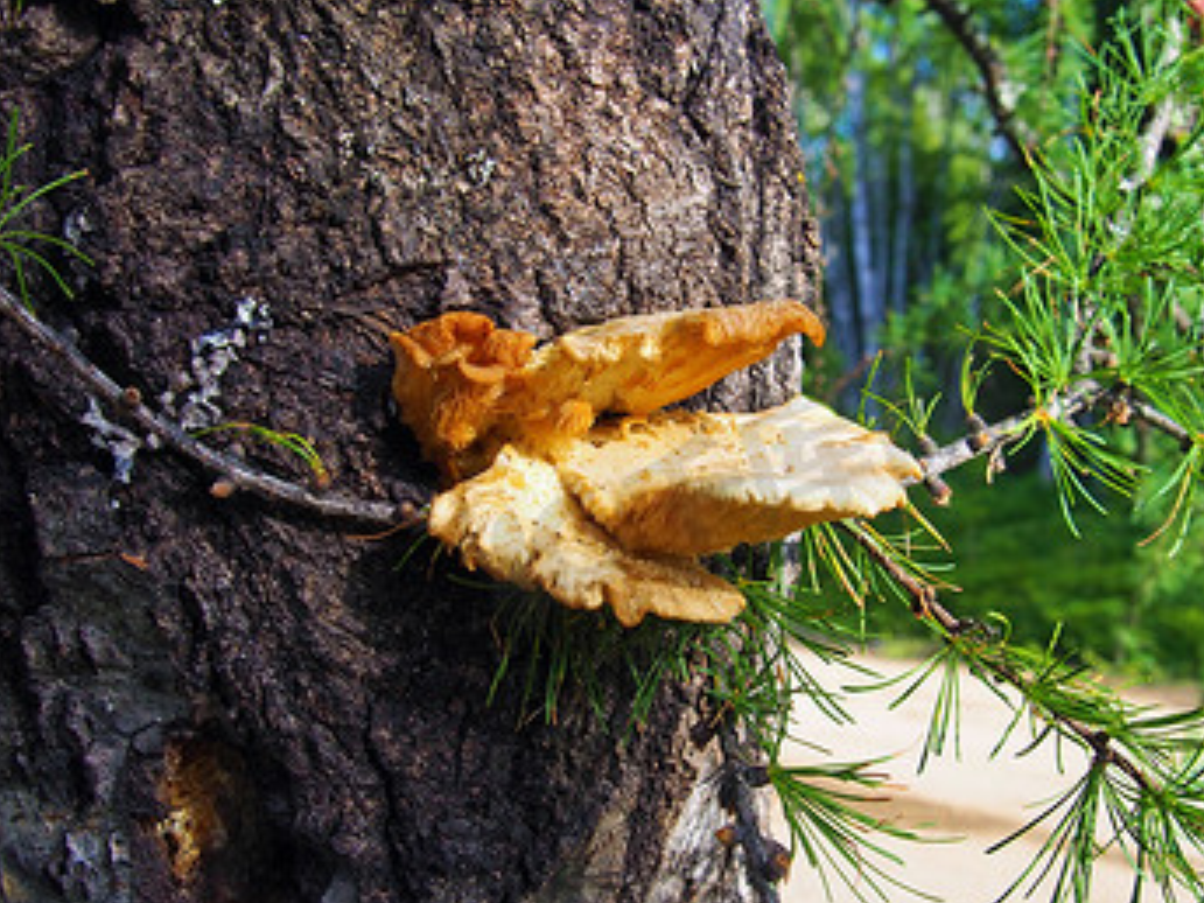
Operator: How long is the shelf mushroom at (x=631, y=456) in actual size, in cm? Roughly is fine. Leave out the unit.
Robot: 14
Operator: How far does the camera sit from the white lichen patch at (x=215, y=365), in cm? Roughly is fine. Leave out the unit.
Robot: 41
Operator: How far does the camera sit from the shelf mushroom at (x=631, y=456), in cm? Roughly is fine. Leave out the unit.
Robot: 41
